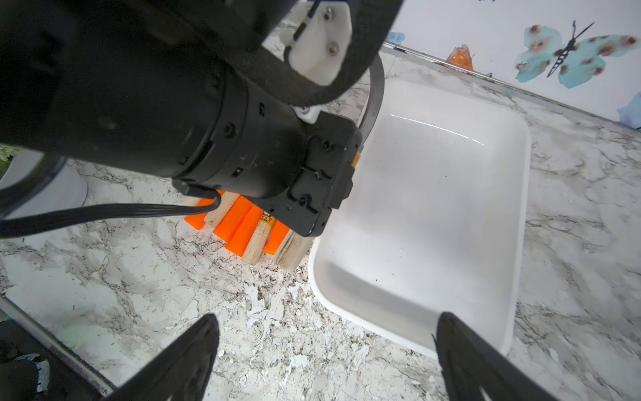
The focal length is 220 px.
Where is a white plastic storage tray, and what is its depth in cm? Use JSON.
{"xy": [417, 248], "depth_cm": 35.3}
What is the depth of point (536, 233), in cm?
35.7
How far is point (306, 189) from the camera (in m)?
0.131
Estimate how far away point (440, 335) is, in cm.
9.6
